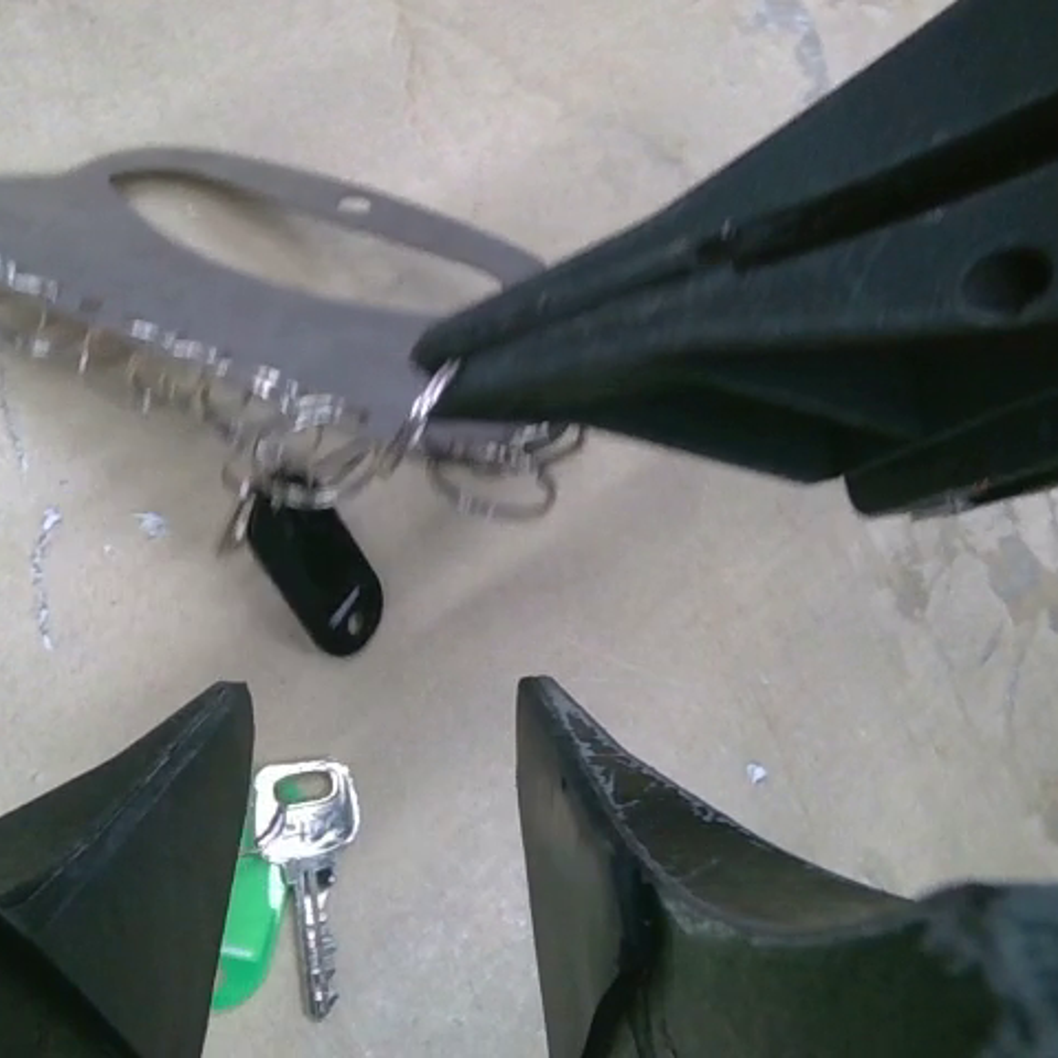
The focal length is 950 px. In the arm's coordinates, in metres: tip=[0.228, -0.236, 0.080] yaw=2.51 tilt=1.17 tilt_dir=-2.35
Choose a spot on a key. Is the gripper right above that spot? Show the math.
Key: pixel (307, 816)
Spot straight below the gripper: (300, 743)
Error right in the picture ≈ 0.002 m
Error up in the picture ≈ -0.015 m
Picture right, in the arm's axes = (cos(yaw), sin(yaw)) = (cos(2.51), sin(2.51)) = (-0.807, 0.590)
Picture up, in the arm's axes = (-sin(yaw), cos(yaw)) = (-0.590, -0.807)
Move = error right * picture right + error up * picture up = 0.002 * (-0.807, 0.590) + (-0.015) * (-0.590, -0.807) = (0.007, 0.013) m
New position = tip + move = (0.228, -0.236) + (0.007, 0.013) = (0.235, -0.223) m
Distance to move = sqrt(0.007^2 + 0.013^2) = 0.015 m
Lined up (within 0.02 m)? 0.015 < 0.02, so yes
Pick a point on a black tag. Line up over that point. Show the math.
Black tag: pixel (300, 541)
Spot straight below the gripper: (300, 743)
Error right in the picture ≈ -0.005 m
Error up in the picture ≈ 0.042 m
Picture right, in the arm's axes = (cos(yaw), sin(yaw)) = (cos(2.51), sin(2.51)) = (-0.807, 0.590)
Picture up, in the arm's axes = (-sin(yaw), cos(yaw)) = (-0.590, -0.807)
Move = error right * picture right + error up * picture up = -0.005 * (-0.807, 0.590) + 0.042 * (-0.590, -0.807) = (-0.021, -0.037) m
New position = tip + move = (0.228, -0.236) + (-0.021, -0.037) = (0.207, -0.273) m
Distance to move = sqrt((-0.021)^2 + (-0.037)^2) = 0.043 m
Already lined up (within 0.02 m)? 0.043 >= 0.02, so no
